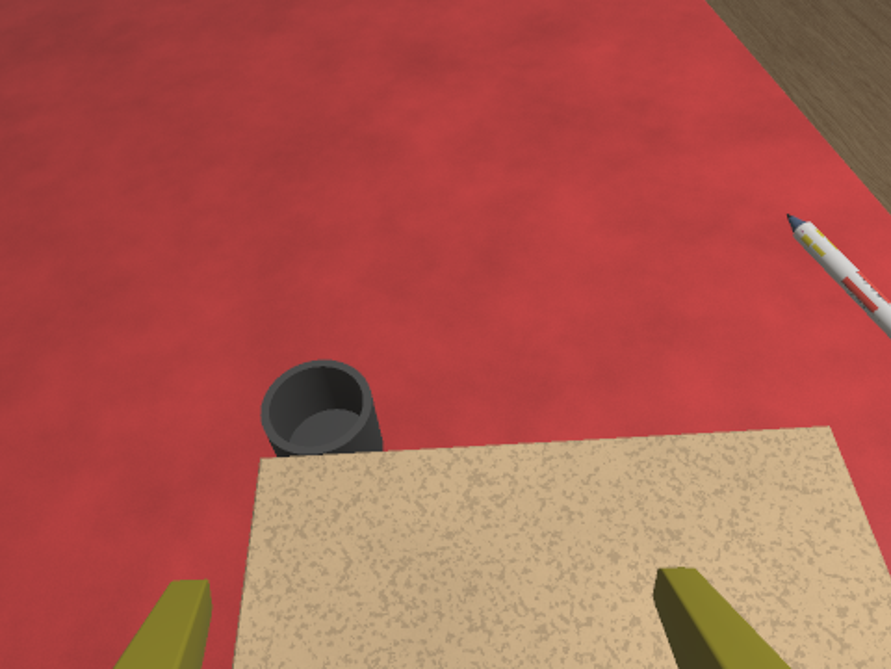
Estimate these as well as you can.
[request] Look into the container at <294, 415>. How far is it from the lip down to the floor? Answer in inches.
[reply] 1.2
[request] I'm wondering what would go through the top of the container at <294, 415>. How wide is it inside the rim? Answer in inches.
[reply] 1.4
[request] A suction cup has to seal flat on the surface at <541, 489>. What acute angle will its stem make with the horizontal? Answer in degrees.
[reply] 90
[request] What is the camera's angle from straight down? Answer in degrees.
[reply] 39
